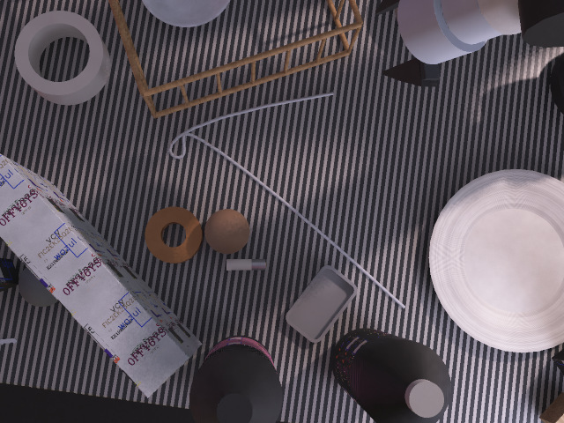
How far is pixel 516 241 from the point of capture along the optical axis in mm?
929

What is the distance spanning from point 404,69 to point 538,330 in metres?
0.42

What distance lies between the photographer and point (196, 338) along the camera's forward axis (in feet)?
2.92

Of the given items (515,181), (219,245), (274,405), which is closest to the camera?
(274,405)

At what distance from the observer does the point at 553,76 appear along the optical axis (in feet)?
3.10

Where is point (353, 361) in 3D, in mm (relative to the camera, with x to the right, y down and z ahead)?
(75, 158, 740)

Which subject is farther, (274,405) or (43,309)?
(43,309)

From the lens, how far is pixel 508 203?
932 mm

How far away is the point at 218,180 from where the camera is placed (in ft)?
3.03

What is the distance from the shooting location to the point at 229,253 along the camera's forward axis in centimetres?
88.0

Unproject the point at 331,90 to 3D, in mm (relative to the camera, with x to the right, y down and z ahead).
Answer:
(67, -162, 944)

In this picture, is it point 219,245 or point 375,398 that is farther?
point 219,245

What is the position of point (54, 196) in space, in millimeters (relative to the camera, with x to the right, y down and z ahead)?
(-264, -18, 817)

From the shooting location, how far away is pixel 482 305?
915 millimetres

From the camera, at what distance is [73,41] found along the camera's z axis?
3.064 feet

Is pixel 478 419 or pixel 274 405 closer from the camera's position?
pixel 274 405

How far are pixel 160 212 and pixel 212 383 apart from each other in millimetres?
316

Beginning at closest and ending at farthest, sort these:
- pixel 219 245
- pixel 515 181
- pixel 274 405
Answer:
1. pixel 274 405
2. pixel 219 245
3. pixel 515 181

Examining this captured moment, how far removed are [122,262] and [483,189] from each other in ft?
1.55

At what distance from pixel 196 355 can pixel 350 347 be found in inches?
8.26

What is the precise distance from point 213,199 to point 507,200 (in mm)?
386

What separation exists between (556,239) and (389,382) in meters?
0.41

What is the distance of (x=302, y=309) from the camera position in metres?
0.91
